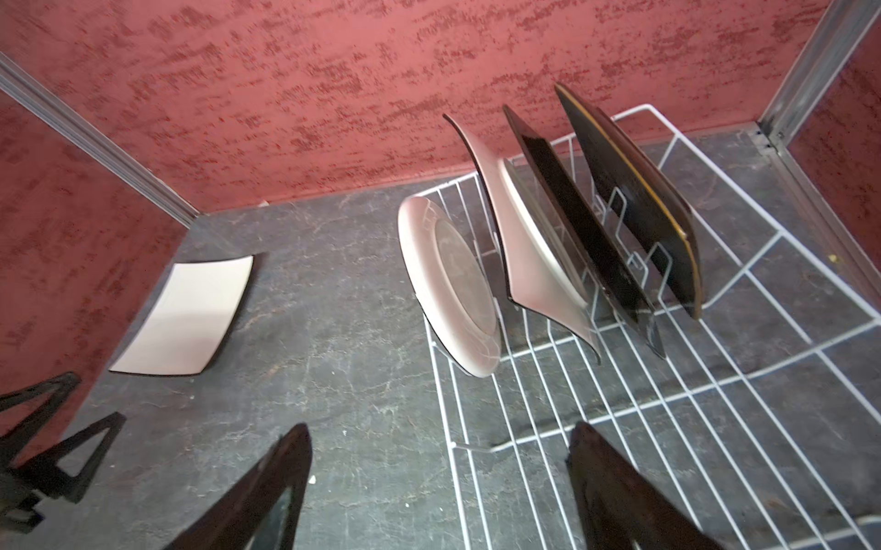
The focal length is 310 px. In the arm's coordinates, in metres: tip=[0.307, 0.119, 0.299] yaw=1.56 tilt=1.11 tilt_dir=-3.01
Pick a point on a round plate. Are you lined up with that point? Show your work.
Round plate: pixel (448, 279)
Where the gripper would land if lowered straight down: (510, 484)
Error right in the picture ≈ -0.023 m
Error up in the picture ≈ 0.141 m
Picture right, in the arm's axes = (cos(yaw), sin(yaw)) = (cos(1.56), sin(1.56)) = (0.011, 1.000)
Picture up, in the arm's axes = (-sin(yaw), cos(yaw)) = (-1.000, 0.011)
Move = error right × picture right + error up × picture up = -0.023 × (0.011, 1.000) + 0.141 × (-1.000, 0.011) = (-0.141, -0.021) m
Target = tip + move = (0.307, 0.119) + (-0.141, -0.021) = (0.166, 0.098) m
Distance to move = √((-0.141)² + (-0.021)²) = 0.143 m
Lined up (within 0.02 m)? 0.143 ≥ 0.02, so no
